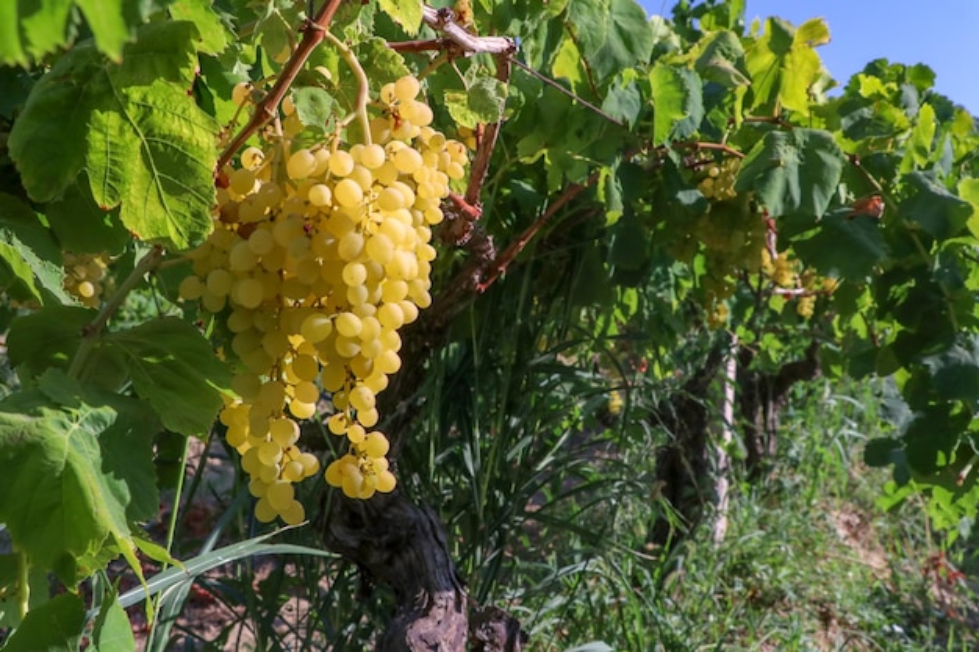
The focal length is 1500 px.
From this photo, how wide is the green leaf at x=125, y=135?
5.1 inches
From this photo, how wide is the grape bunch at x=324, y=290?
5.8 inches
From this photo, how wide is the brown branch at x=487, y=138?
0.5 inches
